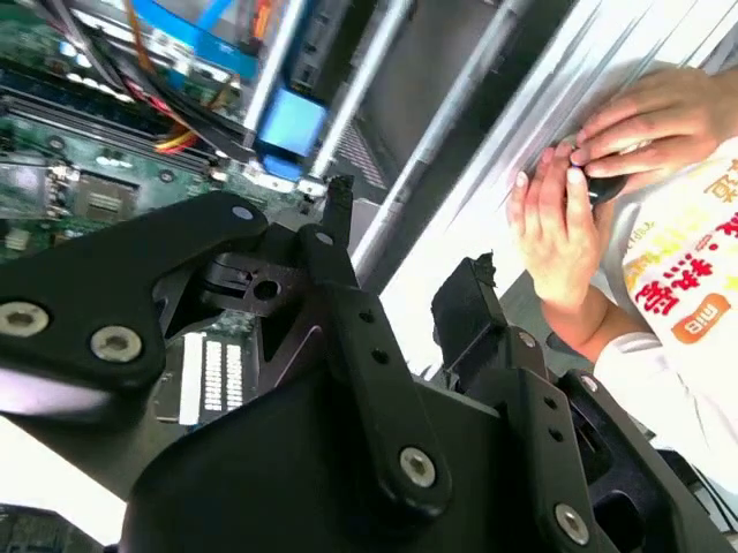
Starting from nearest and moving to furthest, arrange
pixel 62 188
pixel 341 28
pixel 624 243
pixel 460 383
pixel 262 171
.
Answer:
pixel 460 383, pixel 341 28, pixel 262 171, pixel 62 188, pixel 624 243

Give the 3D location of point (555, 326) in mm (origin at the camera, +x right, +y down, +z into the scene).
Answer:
(274, 76, 664)

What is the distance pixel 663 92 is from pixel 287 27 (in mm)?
343

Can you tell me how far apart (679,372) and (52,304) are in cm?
70.1

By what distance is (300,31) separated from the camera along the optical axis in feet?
0.647

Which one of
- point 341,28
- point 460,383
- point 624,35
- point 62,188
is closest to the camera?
point 460,383

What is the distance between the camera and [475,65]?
0.675ft

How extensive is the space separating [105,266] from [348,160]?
0.732 feet

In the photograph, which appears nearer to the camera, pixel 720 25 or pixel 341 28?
pixel 341 28

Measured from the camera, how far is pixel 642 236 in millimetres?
672

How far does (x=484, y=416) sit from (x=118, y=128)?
33.0 cm

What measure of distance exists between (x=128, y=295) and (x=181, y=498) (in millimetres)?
33

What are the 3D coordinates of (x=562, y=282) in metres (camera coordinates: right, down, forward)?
(0.216, 0.009, 0.505)

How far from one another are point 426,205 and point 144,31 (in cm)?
20.8

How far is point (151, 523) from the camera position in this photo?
50 millimetres

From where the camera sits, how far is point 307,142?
0.720 feet

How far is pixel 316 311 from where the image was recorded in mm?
91

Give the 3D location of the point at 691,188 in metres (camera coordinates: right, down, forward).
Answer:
(0.455, -0.121, 0.635)

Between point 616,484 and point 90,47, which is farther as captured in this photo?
point 90,47

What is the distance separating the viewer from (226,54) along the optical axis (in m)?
0.159

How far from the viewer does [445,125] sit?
0.719ft

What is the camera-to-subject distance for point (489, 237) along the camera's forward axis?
0.509 m

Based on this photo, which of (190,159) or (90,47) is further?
(190,159)
